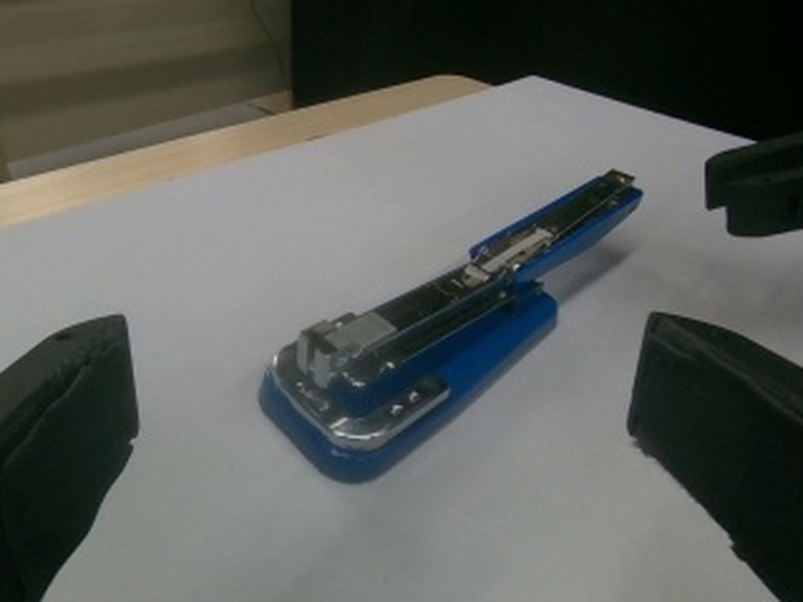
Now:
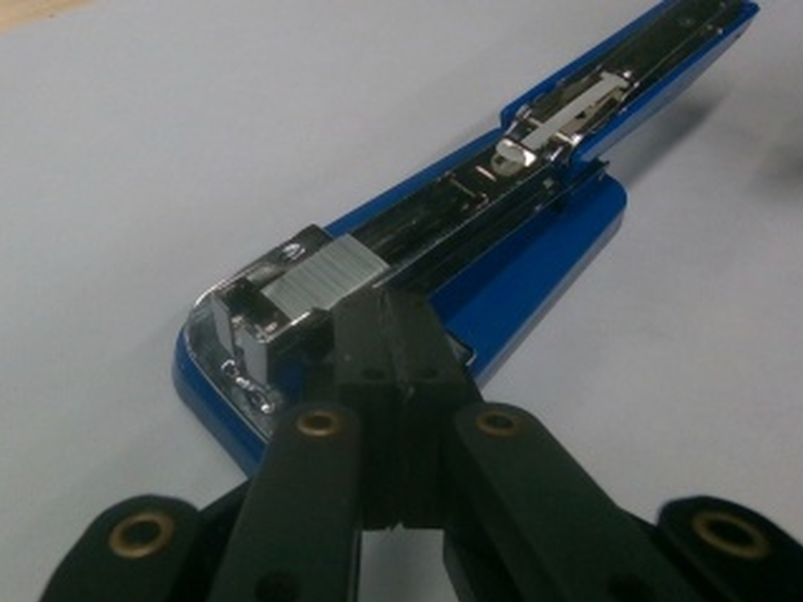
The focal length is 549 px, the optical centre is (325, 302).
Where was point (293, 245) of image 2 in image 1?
[338, 323]
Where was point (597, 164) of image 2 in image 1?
[534, 284]
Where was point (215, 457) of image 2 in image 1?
[284, 445]
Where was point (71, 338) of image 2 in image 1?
[192, 376]
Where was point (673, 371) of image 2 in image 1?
[587, 415]
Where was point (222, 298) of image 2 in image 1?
[306, 334]
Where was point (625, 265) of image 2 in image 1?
[559, 351]
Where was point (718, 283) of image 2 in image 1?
[623, 364]
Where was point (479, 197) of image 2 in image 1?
[452, 296]
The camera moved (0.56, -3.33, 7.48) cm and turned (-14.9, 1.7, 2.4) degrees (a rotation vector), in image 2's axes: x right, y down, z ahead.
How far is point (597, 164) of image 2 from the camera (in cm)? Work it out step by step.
Match in image 1: (534, 284)
Lens distortion: small
Without the rotation = (534, 284) rotated by (14.9, -1.7, -2.4) degrees = (521, 129)
Disparity in x = 521 − 597 = -76 px
Pixels from centre = 521 − 325 = 196 px
Depth = (focal length × move right − pixels from centre × move ahead) ÷ disparity = (549 × 0.56 − 196 × 7.48) ÷ (-76) = (307.44 − 1466.08) ÷ (-76) = -1158.64 ÷ (-76) = 15.2 cm
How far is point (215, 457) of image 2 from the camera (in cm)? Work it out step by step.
Match in image 1: (284, 445)
Lens distortion: small
Without the rotation = (284, 445) rotated by (14.9, -1.7, -2.4) degrees = (272, 301)
Disparity in y = 301 − 457 = -156 px
Pixels from centre = 301 − 302 = -1 px
Depth = (focal length × move down − pixels from centre × move ahead) ÷ disparity = (549 × (-3.33) − (-1) × 7.48) ÷ (-156) = (-1828.17 − (-7.48)) ÷ (-156) = -1820.69 ÷ (-156) = 11.7 cm
